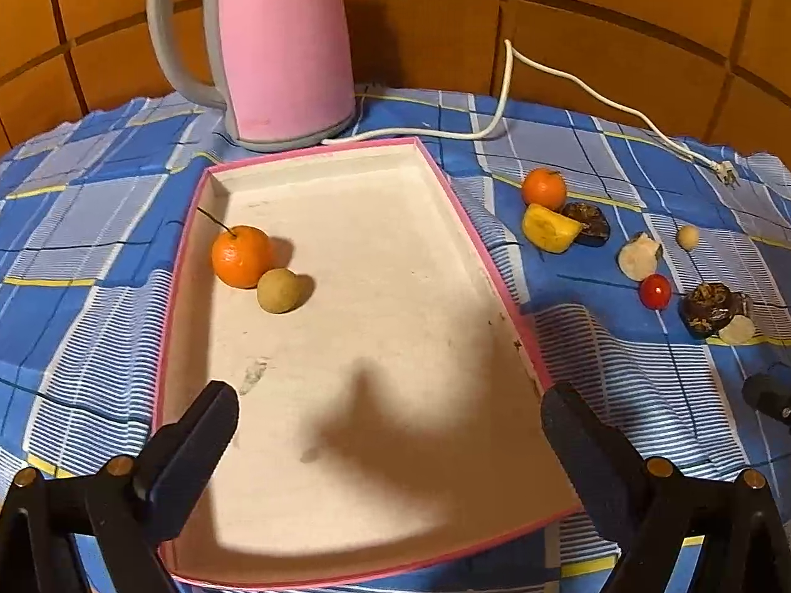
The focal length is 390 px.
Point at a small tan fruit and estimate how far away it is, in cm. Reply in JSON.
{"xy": [277, 289], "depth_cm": 21.6}
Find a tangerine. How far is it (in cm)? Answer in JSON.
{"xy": [242, 257], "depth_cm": 22.2}
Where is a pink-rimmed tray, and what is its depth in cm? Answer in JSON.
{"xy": [502, 296], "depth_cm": 20.6}
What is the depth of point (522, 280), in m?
0.230
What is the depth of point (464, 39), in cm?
43.7
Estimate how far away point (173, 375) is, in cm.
17.8
